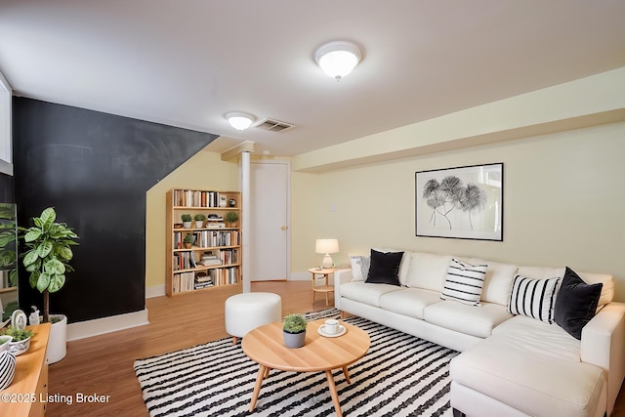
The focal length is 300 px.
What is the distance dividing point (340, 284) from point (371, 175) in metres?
1.86

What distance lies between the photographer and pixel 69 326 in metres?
3.10

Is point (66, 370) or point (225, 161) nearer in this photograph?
point (66, 370)

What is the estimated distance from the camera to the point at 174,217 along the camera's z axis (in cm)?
487

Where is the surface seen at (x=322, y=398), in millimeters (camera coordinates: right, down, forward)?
(71, 1324, 2109)

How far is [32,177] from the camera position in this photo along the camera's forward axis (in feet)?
9.58

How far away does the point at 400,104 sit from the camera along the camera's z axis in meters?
3.01

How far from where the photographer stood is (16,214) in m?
2.64

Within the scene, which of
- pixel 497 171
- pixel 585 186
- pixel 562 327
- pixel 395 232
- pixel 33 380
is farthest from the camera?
pixel 395 232

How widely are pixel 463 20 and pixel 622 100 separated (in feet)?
5.16

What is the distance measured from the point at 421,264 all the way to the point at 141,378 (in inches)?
118

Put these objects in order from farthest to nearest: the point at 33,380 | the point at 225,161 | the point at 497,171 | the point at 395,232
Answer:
the point at 225,161 > the point at 395,232 > the point at 497,171 > the point at 33,380

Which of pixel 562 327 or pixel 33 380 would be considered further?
pixel 562 327

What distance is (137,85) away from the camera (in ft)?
8.55

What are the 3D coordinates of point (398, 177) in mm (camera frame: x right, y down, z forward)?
(1248, -451, 4383)

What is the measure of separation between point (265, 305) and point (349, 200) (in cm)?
266

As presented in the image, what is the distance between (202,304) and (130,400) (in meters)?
2.21

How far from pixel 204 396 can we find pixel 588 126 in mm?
3927

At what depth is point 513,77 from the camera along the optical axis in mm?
2420

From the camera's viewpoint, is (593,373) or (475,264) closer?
(593,373)

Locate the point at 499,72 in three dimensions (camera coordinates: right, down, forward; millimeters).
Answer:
(1445, -1049, 2346)

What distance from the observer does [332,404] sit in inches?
80.5

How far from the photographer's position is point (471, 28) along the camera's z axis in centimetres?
181
